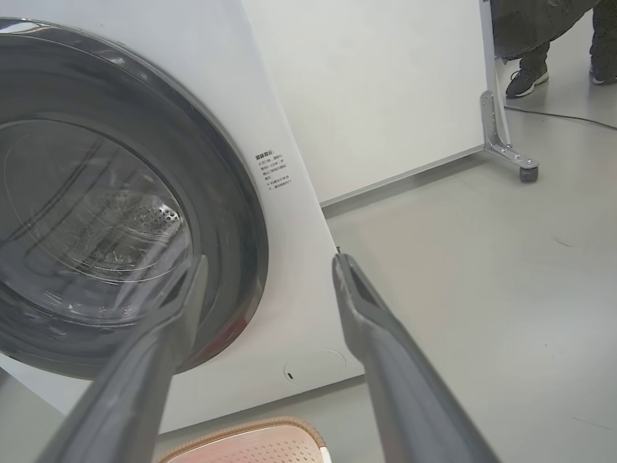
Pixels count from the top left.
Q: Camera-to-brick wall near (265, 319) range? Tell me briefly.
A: There isn't a brick wall in this view.
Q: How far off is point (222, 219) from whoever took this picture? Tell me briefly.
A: Maybe 15.1 inches.
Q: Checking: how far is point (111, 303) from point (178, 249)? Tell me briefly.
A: roughly 5.7 inches
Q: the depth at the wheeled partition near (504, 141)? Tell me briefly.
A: Its depth is about 41.0 inches.
